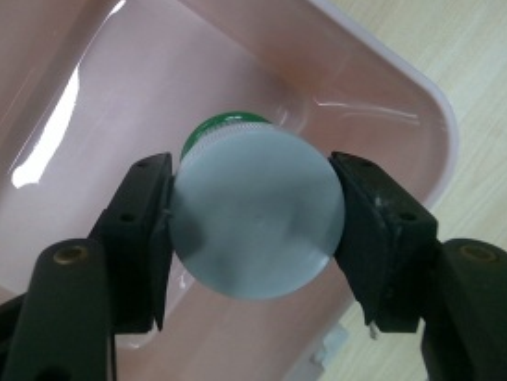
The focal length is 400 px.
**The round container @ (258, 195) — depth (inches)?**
About 3.5in.

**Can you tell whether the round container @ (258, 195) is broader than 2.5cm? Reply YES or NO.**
YES

